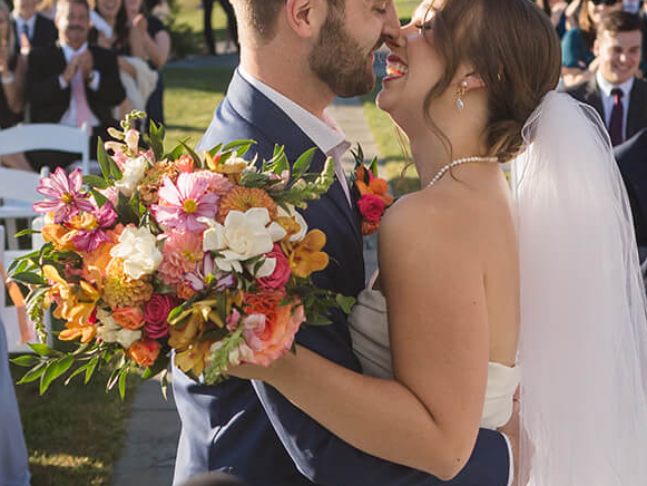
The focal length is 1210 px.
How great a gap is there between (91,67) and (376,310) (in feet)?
25.3

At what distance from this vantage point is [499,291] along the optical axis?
7.09 feet

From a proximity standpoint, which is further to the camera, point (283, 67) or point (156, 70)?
point (156, 70)

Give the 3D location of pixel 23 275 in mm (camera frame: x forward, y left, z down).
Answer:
(2181, 538, 59)

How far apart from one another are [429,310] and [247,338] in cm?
36

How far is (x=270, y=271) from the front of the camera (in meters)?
1.80

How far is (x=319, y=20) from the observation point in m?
2.07

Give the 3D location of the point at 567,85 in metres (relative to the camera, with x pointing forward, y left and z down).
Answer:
(8.44, -1.72, -1.11)

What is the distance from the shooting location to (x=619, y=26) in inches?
283

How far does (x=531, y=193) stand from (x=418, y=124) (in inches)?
17.3

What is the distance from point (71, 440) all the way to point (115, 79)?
4030 mm

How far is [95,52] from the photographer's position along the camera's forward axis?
9.57 meters

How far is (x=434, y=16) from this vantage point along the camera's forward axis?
2.20 meters

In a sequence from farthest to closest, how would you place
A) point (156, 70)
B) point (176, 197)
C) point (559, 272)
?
point (156, 70), point (559, 272), point (176, 197)

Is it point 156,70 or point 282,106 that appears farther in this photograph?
point 156,70

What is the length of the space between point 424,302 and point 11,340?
4.51 meters

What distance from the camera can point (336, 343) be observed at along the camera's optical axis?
210 centimetres

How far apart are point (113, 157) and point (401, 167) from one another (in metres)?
9.91

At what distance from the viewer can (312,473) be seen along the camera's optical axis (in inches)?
80.1

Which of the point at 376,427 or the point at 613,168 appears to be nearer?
the point at 376,427

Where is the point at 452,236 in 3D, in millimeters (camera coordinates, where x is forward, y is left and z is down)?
(2055, -221, -10)

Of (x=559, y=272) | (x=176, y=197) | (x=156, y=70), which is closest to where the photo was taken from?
(x=176, y=197)

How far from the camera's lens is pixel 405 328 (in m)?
2.04
